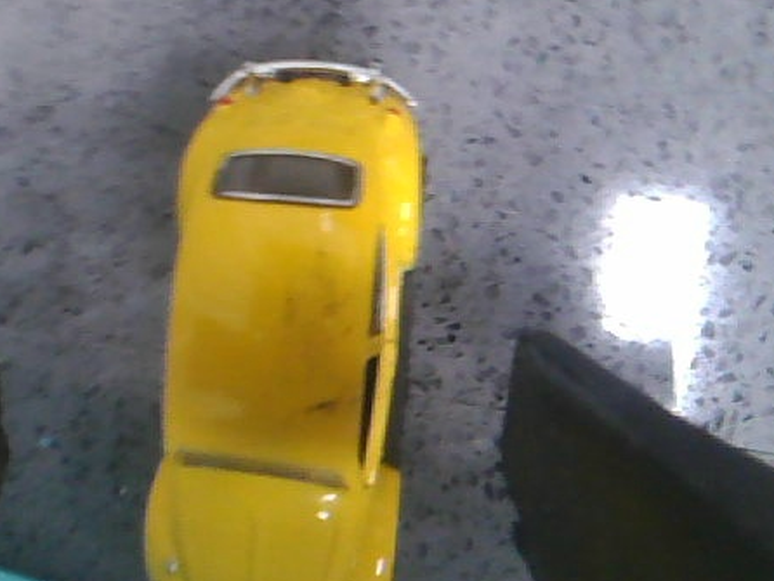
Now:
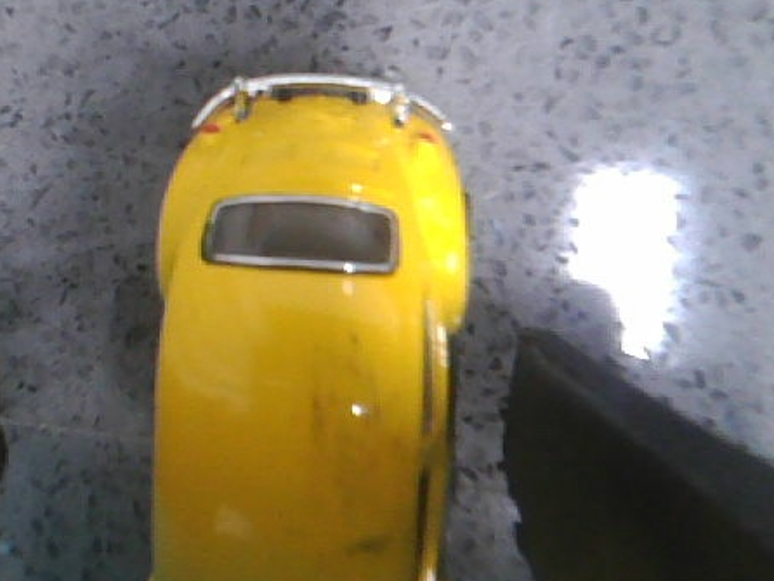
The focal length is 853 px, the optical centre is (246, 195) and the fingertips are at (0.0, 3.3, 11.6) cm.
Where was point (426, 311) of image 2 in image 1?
[380, 238]
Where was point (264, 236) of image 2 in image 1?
[260, 179]
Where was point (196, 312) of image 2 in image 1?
[204, 234]
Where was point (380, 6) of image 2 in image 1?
[368, 9]
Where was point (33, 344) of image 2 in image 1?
[78, 276]
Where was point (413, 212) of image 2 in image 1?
[377, 167]
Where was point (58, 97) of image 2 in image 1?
[106, 78]
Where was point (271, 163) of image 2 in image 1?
[269, 127]
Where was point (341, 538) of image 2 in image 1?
[304, 402]
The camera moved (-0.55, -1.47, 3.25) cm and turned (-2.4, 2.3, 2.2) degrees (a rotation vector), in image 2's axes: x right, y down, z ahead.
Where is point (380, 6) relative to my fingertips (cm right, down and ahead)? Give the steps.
Match in image 1: (368, 9)
Lens distortion: small
Corrected for the turn = (368, 9) rotated by (2.4, -2.3, -2.2) degrees = (326, -32)
Shift in x = 326 − 380 = -54 px
Pixels from centre = 326 − 246 = 80 px
Depth = (focal length × move right − pixels from centre × move ahead) ÷ shift = (853 × (-0.55) − 80 × 3.25) ÷ (-54) = (-469.15 − 260) ÷ (-54) = -729.15 ÷ (-54) = 13.5 cm
Right of the camera = (x − centre x) × depth ÷ focal length = (380 − 246) × 13.5 ÷ 853 = 2.1 cm
Down from the camera = (y − centre y) × depth ÷ focal length = (6 − 195) × 13.5 ÷ 853 = -3.0 cm
Offset = (right, down, depth) − fingertips = (2.1, -3.0, 13.5) − (0.0, 3.3, 11.6) = (2.1, -6.3, 1.9) cm
If I closed now, would that point be between the fingertips? no
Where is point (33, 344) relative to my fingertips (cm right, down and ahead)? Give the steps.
Match in image 1: (78, 276)
Lens distortion: small
Corrected for the turn = (78, 276) rotated by (2.4, -2.3, -2.2) degrees = (45, 248)
Shift in y = 248 − 344 = -96 px
Pixels from centre = 248 − 195 = 53 px
Depth = (focal length × move down − pixels from centre × move ahead) ÷ shift = (853 × (-1.47) − 53 × 3.25) ÷ (-96) = (-1253.91 − 172.25) ÷ (-96) = -1426.16 ÷ (-96) = 14.9 cm
Right of the camera = (x − centre x) × depth ÷ focal length = (33 − 246) × 14.9 ÷ 853 = -3.7 cm
Down from the camera = (y − centre y) × depth ÷ focal length = (344 − 195) × 14.9 ÷ 853 = 2.6 cm
Offset = (right, down, depth) − fingertips = (-3.7, 2.6, 14.9) − (0.0, 3.3, 11.6) = (-3.7, -0.7, 3.3) cm
If I closed now, would that point be between the fingertips? no
